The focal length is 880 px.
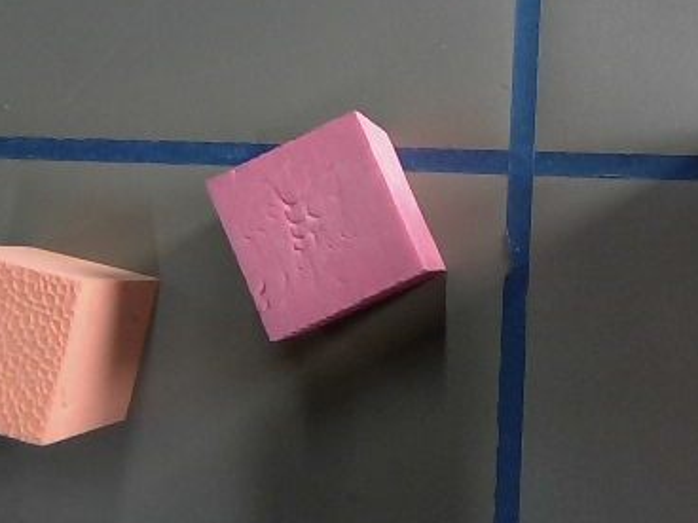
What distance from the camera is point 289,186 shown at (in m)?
0.309

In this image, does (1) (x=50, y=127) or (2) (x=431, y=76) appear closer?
(2) (x=431, y=76)

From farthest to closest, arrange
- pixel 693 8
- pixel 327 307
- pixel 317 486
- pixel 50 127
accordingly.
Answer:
pixel 50 127 > pixel 317 486 > pixel 693 8 > pixel 327 307

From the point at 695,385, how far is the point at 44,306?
24.4 centimetres

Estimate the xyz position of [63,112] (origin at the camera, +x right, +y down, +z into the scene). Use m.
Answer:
(-0.123, -0.065, 0.393)

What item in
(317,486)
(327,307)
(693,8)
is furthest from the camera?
(317,486)

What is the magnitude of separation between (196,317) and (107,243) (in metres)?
0.051

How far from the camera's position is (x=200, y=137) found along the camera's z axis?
379 millimetres

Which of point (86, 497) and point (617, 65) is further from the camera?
point (86, 497)

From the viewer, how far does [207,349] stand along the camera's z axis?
0.377m

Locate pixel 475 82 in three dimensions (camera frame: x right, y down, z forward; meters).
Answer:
(0.051, -0.073, 0.352)

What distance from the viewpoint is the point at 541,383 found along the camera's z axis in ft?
1.133

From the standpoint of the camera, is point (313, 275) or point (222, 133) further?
point (222, 133)

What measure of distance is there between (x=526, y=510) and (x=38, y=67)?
0.279 metres

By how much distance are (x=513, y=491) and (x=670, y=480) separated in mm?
61

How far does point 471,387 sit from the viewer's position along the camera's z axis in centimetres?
35.2

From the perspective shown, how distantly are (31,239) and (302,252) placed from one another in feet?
0.489

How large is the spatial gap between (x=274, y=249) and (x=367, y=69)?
98 millimetres

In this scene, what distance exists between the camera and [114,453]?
1.268 ft

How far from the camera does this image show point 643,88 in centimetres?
33.6

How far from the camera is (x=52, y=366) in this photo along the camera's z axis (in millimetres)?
326

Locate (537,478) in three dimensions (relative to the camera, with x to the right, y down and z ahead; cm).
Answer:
(7.5, 8.6, 34.6)

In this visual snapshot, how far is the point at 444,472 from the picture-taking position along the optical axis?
1.162 feet
